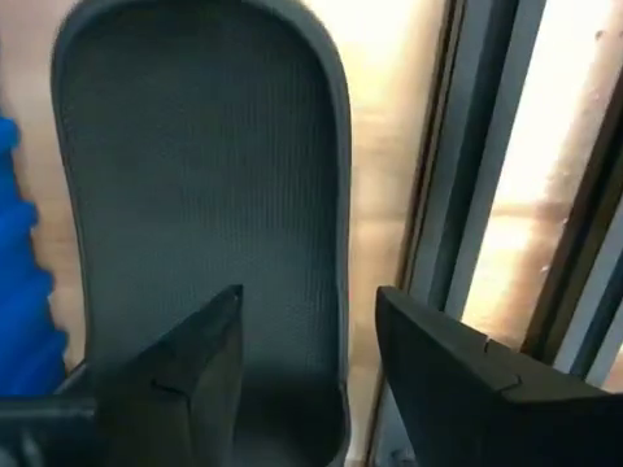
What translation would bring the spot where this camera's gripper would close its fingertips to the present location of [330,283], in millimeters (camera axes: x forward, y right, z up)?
(34, 4, 1)

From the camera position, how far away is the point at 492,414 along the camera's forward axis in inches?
2.50

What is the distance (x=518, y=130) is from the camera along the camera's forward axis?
0.141 meters

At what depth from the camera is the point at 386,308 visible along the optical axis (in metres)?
0.100

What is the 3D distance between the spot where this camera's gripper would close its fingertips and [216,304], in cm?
3.0

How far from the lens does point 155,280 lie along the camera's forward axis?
145 mm

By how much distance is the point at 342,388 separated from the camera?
161 mm

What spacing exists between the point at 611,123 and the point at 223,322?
0.134 m

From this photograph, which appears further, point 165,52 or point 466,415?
point 165,52

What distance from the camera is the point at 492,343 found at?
0.078m

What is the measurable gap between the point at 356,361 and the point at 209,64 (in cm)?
13.3

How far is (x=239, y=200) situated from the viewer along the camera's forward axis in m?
0.131

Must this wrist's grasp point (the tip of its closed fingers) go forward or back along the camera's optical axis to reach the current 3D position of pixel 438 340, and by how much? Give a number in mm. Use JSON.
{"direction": "back", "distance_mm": 32}

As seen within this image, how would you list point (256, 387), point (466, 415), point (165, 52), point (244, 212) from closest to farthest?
point (466, 415) → point (165, 52) → point (244, 212) → point (256, 387)

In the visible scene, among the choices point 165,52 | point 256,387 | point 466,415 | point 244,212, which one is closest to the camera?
point 466,415

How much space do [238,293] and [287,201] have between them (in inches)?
1.63

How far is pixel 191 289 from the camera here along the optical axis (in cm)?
14.6

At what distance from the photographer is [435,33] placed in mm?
128

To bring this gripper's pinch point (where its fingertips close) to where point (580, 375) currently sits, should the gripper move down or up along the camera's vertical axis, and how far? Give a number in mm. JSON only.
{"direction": "down", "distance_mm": 35}

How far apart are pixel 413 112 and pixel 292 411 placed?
0.117m

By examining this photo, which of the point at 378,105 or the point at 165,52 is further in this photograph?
the point at 378,105

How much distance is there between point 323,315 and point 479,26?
100 mm

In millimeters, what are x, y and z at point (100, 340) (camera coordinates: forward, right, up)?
(155, -80, -41)

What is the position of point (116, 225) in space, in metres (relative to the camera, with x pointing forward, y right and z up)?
(0.136, -0.065, 0.003)

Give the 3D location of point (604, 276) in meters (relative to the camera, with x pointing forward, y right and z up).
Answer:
(0.145, 0.095, -0.014)

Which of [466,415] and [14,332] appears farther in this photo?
[14,332]

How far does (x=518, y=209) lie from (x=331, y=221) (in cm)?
6.9
